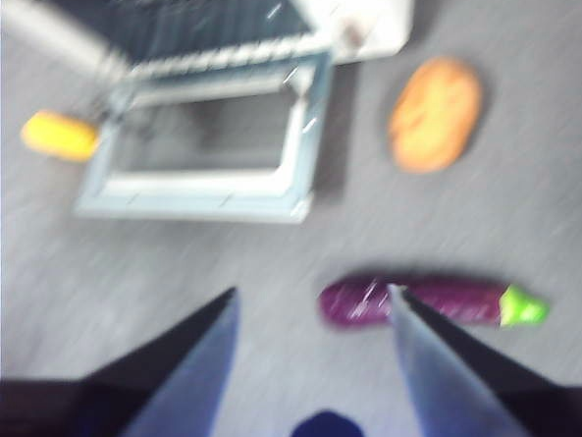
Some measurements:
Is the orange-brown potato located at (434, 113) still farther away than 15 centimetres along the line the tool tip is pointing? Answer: Yes
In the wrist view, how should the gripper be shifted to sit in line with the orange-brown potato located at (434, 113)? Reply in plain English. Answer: Slide 8.8 centimetres to the right and 1.9 centimetres up.
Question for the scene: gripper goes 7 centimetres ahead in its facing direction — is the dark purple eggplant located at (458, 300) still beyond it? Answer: Yes
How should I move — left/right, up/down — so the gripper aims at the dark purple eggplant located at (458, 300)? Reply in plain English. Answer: 10.1 centimetres to the right and 10.6 centimetres down, roughly.
